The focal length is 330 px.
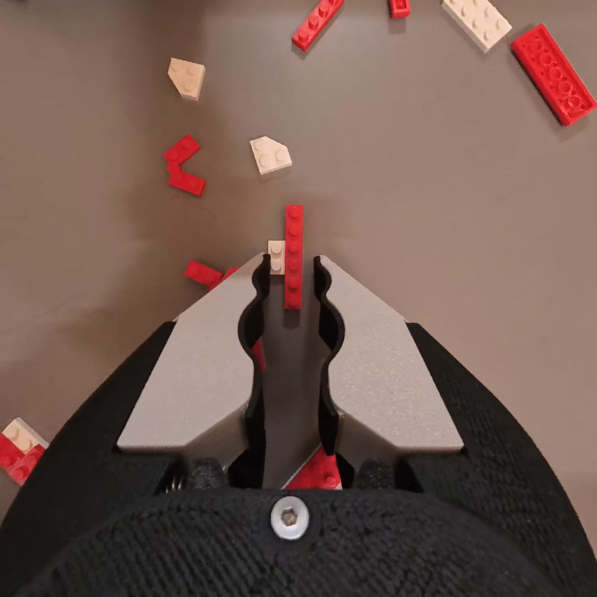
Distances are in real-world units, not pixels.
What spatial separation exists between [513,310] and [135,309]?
180 mm

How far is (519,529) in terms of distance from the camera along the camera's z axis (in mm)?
54

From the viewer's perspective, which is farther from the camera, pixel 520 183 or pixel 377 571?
pixel 520 183

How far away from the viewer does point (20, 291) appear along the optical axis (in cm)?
15.4

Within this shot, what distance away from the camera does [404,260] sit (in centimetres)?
16.0

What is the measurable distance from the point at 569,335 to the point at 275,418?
0.479ft

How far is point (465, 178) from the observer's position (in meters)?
0.160

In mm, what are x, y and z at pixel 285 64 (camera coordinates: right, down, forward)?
(-6, -115, 158)

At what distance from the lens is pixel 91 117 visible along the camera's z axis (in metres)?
0.155

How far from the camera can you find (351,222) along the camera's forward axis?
15.9cm

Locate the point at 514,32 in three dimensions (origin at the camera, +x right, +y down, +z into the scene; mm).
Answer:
(106, -132, 161)

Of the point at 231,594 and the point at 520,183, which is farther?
the point at 520,183

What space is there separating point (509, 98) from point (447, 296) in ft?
0.336

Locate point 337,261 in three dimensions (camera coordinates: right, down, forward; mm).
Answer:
(18, -19, 159)

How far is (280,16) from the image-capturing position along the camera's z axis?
158 millimetres

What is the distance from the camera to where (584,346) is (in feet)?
0.531

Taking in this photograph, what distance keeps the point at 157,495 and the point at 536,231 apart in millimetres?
186

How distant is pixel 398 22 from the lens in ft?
0.522

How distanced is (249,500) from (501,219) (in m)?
0.167

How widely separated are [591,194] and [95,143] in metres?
0.242
